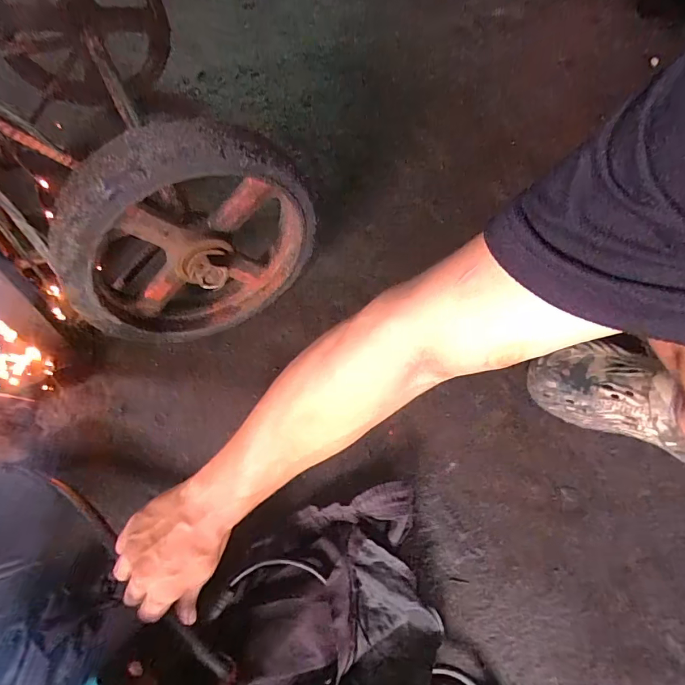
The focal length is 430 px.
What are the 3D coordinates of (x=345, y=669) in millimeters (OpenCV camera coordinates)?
(3, 325, 433)

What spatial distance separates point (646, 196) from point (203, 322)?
0.53m

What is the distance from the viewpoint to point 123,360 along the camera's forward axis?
1.995ft

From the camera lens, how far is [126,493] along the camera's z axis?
1.791 feet

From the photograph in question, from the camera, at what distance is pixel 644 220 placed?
173 mm

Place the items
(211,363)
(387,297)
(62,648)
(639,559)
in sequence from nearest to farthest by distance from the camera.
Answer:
(387,297) → (62,648) → (639,559) → (211,363)

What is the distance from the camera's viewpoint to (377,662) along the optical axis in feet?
1.44

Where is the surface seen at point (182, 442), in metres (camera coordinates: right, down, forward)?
(-0.212, 0.132, 0.576)

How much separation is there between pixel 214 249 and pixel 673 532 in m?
0.61

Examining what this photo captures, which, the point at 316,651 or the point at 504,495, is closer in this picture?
the point at 316,651

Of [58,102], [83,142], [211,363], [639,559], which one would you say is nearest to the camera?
[639,559]

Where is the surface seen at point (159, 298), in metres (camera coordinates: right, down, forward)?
(-0.223, -0.053, 0.529)

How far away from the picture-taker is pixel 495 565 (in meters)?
0.49

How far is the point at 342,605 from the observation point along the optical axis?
45.1 centimetres

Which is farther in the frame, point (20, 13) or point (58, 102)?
point (58, 102)

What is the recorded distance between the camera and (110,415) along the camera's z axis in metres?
0.58

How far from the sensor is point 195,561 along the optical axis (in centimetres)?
37.1

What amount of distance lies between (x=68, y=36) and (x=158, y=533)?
789 mm

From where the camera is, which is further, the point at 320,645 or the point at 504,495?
the point at 504,495

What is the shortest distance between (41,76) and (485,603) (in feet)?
3.37

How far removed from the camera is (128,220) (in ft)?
1.39

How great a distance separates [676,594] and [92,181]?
0.71 m

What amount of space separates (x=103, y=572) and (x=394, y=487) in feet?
1.10
